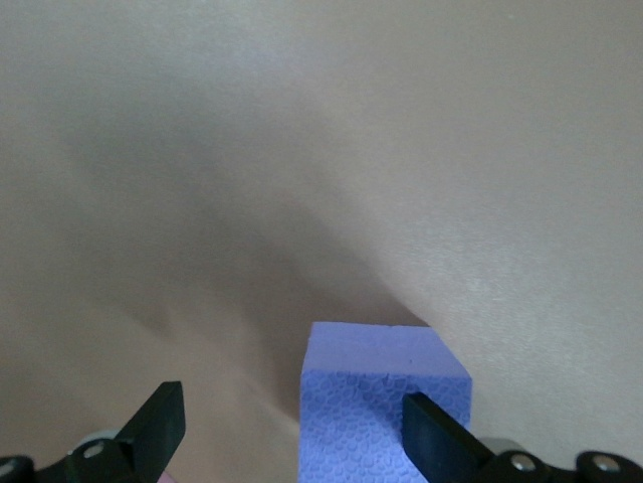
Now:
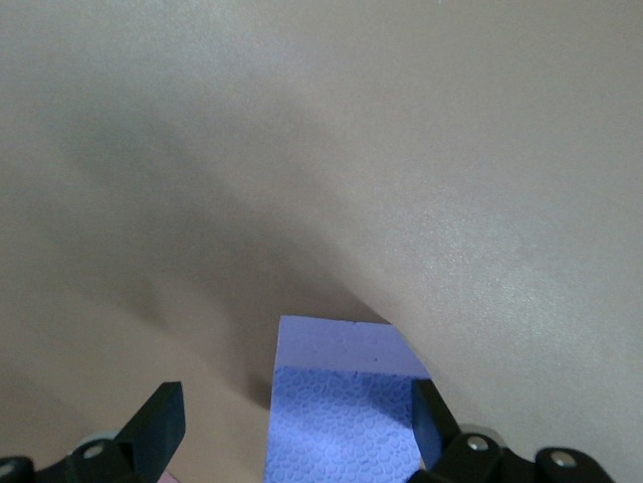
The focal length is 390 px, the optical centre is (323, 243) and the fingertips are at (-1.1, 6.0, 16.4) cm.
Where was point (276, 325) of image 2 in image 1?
[307, 330]
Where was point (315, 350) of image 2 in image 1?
[346, 354]
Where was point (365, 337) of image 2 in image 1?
[400, 340]
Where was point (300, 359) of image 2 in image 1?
[329, 362]
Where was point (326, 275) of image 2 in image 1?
[355, 278]
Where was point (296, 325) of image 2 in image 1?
[328, 330]
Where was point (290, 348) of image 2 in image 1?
[319, 352]
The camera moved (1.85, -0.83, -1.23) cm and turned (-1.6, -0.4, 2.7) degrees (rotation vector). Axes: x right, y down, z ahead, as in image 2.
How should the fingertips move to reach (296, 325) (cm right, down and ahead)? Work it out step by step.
In image 1: (328, 330)
Lens distortion: small
Without the rotation = (328, 330) rotated by (1.6, 0.4, -2.7) degrees = (334, 318)
Shift in x = 334 - 296 = 38 px
Pixels from centre = 334 - 323 = 11 px
Depth = (focal length * move right - pixels from centre * move ahead) / shift = (390 * 1.85 - 11 * (-1.23)) / 38 = (721.5 - (-13.53)) / 38 = 735.03 / 38 = 19.3 cm
Right of the camera = (x - centre x) * depth / focal length = (296 - 323) * 19.3 / 390 = -1.3 cm
Down from the camera = (y - centre y) * depth / focal length = (325 - 243) * 19.3 / 390 = 4.1 cm
From the fingertips = (right, down, depth) - fingertips = (-1.3, 4.1, 19.3) - (-1.1, 6.0, 16.4) = (-0.2, -1.9, 2.9) cm
Between the fingers? no
